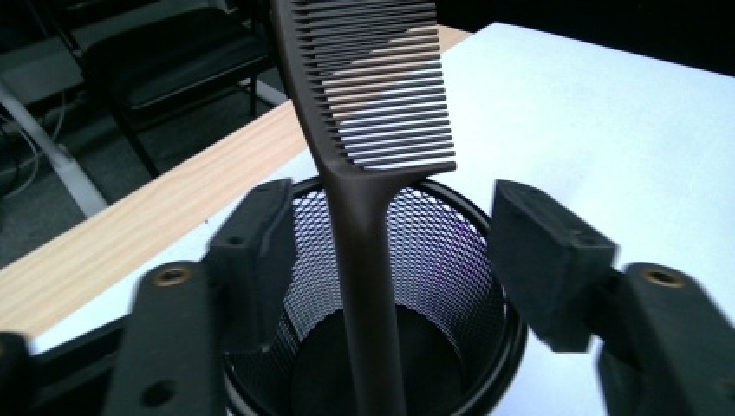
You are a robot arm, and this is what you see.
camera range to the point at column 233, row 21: 103.2 cm
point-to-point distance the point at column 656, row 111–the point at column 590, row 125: 6.2 cm
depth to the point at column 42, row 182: 125.8 cm
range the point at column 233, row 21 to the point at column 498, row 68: 90.6 cm
